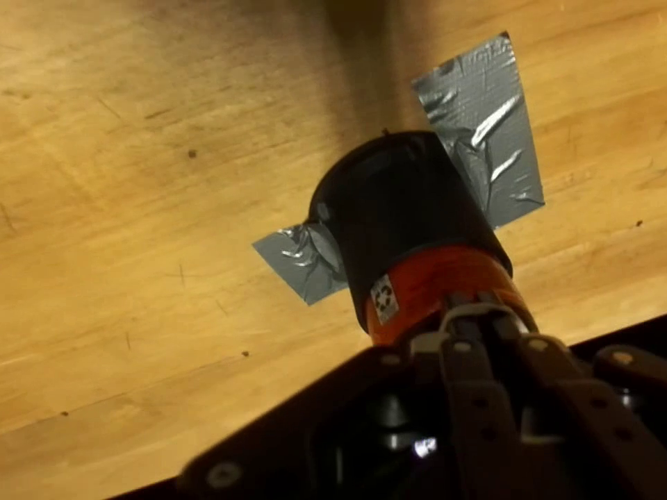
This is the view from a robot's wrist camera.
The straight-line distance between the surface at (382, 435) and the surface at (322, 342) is 251 mm.
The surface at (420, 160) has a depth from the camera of 247 mm.
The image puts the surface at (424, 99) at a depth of 242 mm.
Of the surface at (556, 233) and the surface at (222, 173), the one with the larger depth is the surface at (556, 233).
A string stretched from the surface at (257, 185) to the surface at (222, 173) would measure 18 mm.
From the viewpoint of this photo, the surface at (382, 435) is 121 mm away.
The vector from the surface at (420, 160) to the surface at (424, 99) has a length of 29 mm.
